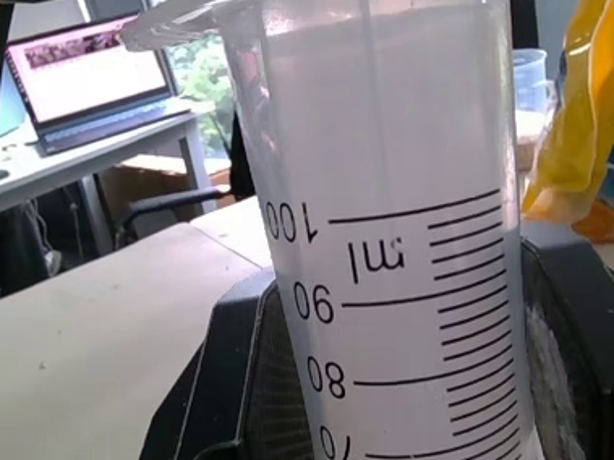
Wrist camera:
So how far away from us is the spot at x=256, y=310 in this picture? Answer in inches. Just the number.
3.2

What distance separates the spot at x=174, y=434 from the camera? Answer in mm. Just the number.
65

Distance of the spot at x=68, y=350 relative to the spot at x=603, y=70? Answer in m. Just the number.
0.351

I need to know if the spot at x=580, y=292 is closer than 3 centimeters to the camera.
No.

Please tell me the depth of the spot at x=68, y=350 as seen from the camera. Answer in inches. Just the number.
15.7

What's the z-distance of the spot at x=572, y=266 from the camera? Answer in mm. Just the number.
74

